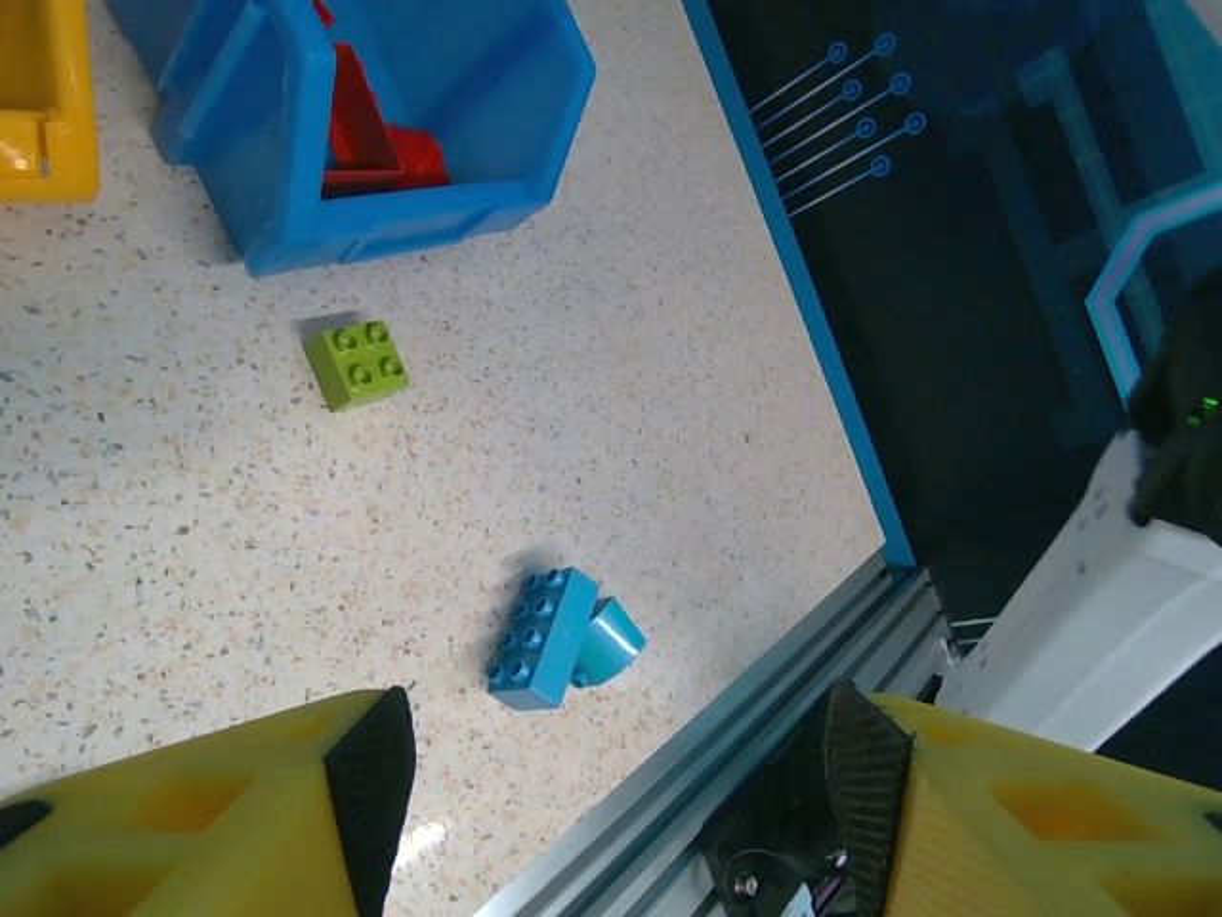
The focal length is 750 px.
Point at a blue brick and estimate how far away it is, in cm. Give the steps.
Pixel: (554, 610)
Edges: (517, 707), (570, 568)
Size in pixels = √((570 - 517)² + (707 - 568)²) = 149 px
True size ≈ 6.7 cm
Depth = focal length × true size / size in pixels = 750 × 6.7 / 149 = 33.7 cm
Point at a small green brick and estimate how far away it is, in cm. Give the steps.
Pixel: (354, 362)
Edges: (317, 380), (394, 348)
Size in pixels = √((394 - 317)² + (380 - 348)²) = 83 px
True size ≈ 3.6 cm
Depth = focal length × true size / size in pixels = 750 × 3.6 / 83 = 32.5 cm
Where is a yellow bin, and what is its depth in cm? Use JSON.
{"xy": [48, 128], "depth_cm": 23.0}
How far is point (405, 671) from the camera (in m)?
0.32
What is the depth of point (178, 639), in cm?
25.9
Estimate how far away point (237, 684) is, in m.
0.27
